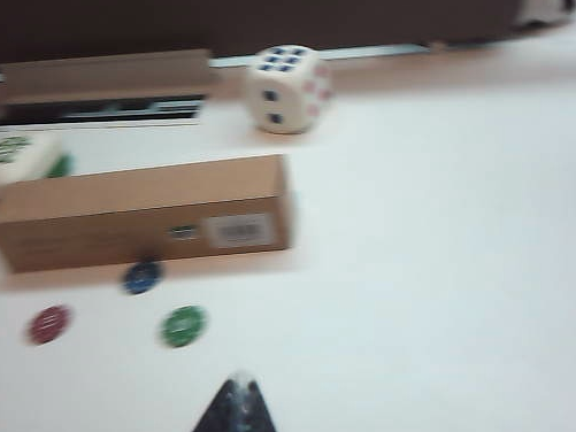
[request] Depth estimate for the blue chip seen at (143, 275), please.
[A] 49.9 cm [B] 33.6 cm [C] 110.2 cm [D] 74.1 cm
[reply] [A]
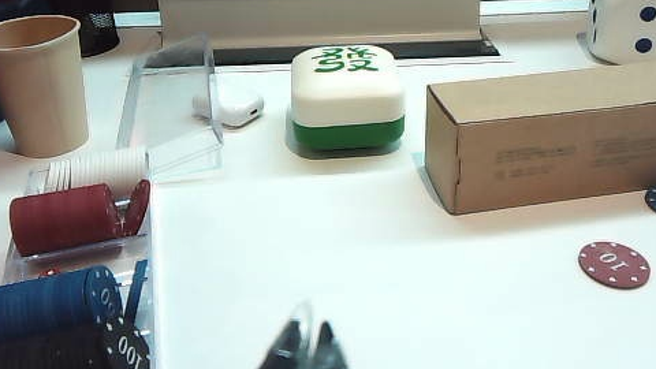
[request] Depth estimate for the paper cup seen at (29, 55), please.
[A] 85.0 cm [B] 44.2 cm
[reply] [B]
